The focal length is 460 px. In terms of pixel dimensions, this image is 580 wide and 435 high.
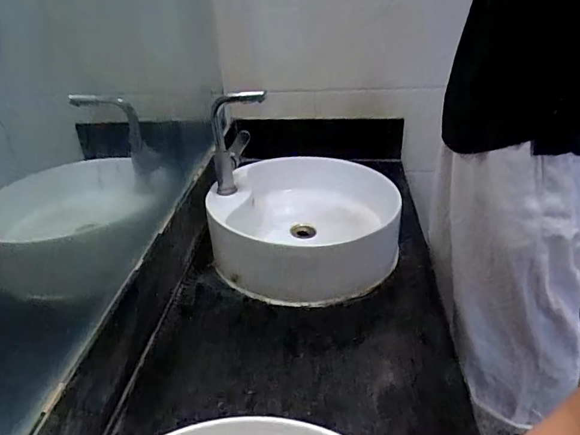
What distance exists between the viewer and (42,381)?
110.8 cm

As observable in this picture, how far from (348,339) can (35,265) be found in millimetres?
680

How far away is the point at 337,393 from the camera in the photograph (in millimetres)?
774

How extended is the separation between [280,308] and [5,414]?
743 mm

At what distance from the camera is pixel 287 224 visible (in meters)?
1.168

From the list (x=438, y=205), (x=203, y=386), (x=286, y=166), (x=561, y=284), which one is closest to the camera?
(x=203, y=386)

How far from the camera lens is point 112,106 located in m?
1.065

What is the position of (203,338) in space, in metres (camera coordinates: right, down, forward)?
(-0.166, 0.231, 0.886)

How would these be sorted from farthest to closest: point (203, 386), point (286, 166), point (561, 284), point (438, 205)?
point (286, 166) → point (438, 205) → point (561, 284) → point (203, 386)

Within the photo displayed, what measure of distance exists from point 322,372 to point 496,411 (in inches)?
25.35

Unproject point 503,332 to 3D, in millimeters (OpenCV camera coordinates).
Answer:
(472, 255, 1022)

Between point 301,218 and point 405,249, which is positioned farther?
point 405,249

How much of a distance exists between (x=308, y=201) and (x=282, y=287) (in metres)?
0.261

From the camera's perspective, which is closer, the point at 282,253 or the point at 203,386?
the point at 203,386

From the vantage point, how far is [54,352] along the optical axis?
1095 millimetres

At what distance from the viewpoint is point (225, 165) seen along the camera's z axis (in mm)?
1099

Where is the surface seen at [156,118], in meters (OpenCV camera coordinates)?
(-0.461, -0.341, 1.601)

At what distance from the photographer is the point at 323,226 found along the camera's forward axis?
110.8 cm

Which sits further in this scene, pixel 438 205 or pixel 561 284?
pixel 438 205

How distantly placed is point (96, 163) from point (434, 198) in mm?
937

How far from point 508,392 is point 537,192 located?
1.883ft

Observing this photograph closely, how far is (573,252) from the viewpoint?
34.56 inches

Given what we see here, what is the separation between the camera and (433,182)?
1.263m
